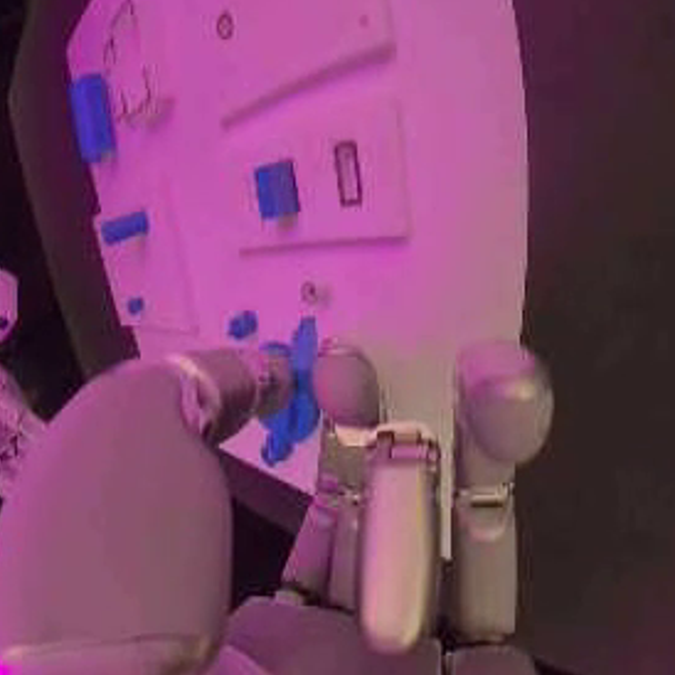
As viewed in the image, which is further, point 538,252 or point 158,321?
point 158,321

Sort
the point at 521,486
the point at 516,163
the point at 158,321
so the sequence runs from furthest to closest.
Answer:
the point at 158,321 → the point at 521,486 → the point at 516,163

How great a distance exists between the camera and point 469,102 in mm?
126

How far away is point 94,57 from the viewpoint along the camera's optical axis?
0.217m

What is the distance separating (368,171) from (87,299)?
444mm

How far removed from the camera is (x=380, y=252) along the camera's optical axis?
0.165 m

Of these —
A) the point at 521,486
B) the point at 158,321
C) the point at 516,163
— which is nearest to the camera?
the point at 516,163

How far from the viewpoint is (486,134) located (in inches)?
5.01

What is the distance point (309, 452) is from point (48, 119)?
48.3 centimetres

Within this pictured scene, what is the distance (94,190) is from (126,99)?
0.149m

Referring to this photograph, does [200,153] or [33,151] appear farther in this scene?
[33,151]

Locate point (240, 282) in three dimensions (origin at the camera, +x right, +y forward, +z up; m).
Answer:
(-0.065, 0.218, 0.031)

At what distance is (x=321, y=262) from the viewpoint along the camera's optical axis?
183 mm

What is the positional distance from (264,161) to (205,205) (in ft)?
0.198

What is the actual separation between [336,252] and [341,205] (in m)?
0.022

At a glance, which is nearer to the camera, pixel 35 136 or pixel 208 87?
pixel 208 87

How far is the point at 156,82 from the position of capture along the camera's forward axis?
0.180 m

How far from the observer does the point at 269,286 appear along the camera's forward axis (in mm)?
207

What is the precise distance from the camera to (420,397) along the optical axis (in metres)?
0.179

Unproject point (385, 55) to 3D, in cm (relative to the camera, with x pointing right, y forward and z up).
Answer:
(2.5, 13.1, 9.8)

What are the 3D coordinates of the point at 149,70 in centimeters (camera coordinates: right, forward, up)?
(-11.3, 17.5, 14.9)

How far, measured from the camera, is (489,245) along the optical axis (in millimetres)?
141

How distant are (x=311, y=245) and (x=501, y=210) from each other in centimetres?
9.7
